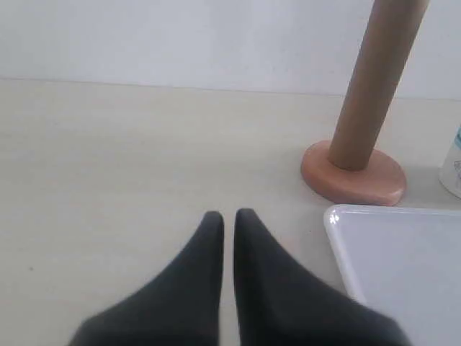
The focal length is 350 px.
(1) Please find the distance between the cardboard tube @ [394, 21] and the gripper's fingertips.
(A) 14 cm
(B) 33 cm
(C) 50 cm
(D) 22 cm
Solution: B
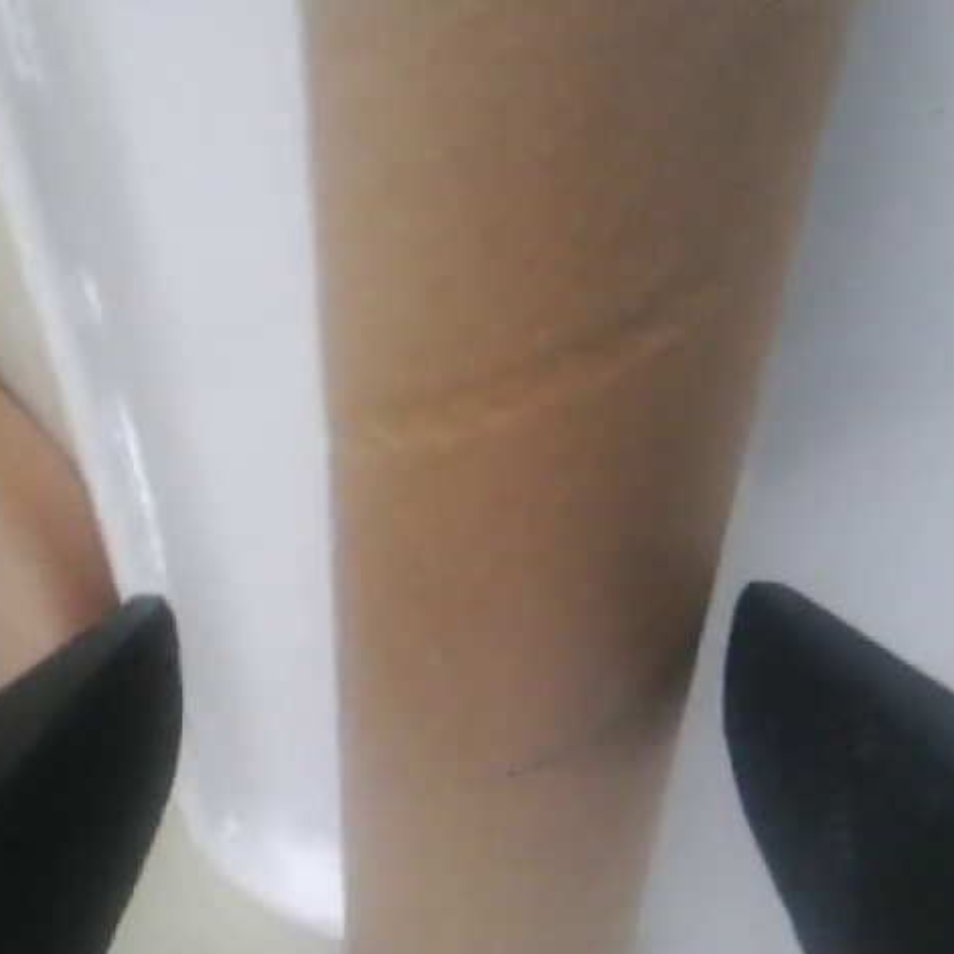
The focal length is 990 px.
(2) Please find the distance between the cardboard tube @ [564, 181] and the gripper's fingertips.
(A) 6 cm
(B) 3 cm
Solution: A
